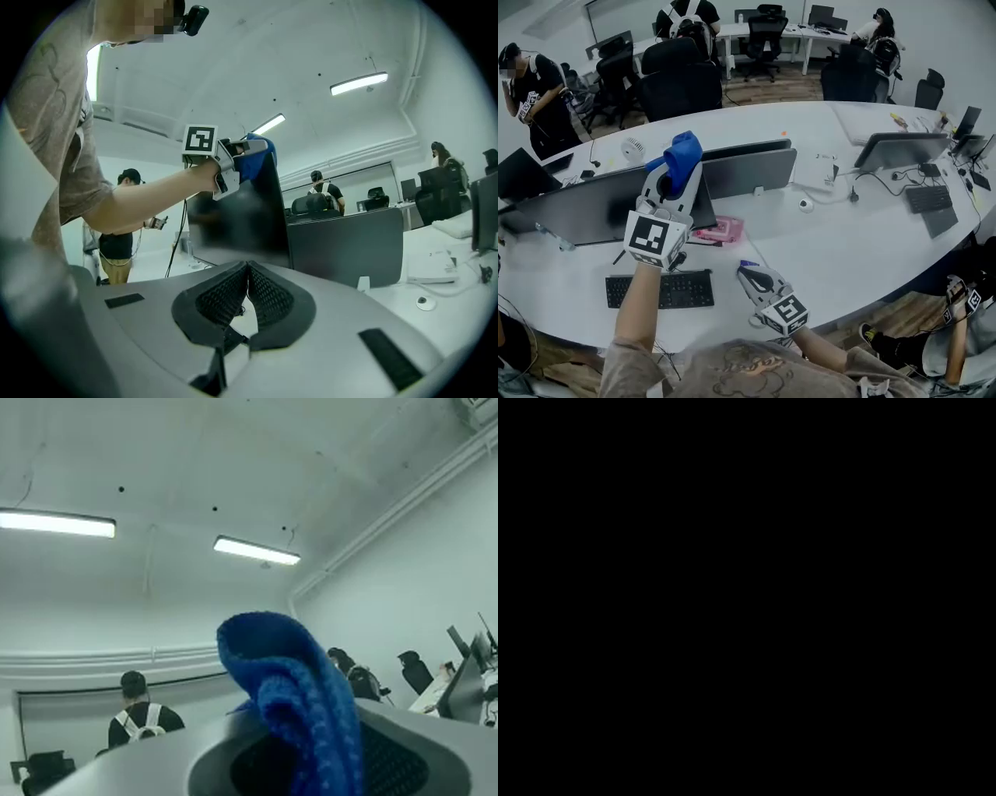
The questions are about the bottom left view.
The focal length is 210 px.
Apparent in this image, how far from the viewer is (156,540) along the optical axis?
2.812 meters

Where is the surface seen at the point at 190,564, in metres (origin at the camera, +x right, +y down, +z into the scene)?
(-0.903, -0.494, 3.426)

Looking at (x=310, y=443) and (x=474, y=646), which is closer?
(x=474, y=646)

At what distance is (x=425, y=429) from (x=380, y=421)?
2.489 feet

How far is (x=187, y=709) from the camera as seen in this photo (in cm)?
323.0

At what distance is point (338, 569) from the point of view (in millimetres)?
3434

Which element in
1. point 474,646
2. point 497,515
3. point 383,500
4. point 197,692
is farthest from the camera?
point 197,692

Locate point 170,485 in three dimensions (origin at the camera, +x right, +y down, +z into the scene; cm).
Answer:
(-90.5, -118.2, 228.9)

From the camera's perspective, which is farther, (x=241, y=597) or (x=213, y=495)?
(x=241, y=597)

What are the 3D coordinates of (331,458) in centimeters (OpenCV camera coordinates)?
(87.7, -167.3, 217.2)

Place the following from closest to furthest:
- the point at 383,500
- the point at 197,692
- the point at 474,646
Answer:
the point at 474,646 < the point at 383,500 < the point at 197,692

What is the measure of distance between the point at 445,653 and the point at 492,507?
2.029 m

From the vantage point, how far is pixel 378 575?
280.4 cm

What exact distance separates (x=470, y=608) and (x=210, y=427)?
3.528m

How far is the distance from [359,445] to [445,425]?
1.351 metres

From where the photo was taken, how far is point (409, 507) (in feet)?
7.047

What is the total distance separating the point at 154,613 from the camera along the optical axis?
319.2 centimetres

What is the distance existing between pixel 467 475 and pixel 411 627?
228.1cm

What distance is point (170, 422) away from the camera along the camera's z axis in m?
1.711

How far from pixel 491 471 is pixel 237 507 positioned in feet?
11.040

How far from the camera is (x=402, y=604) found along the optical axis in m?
2.480

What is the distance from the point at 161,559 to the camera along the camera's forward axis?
319.0 cm

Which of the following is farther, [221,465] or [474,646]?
[221,465]
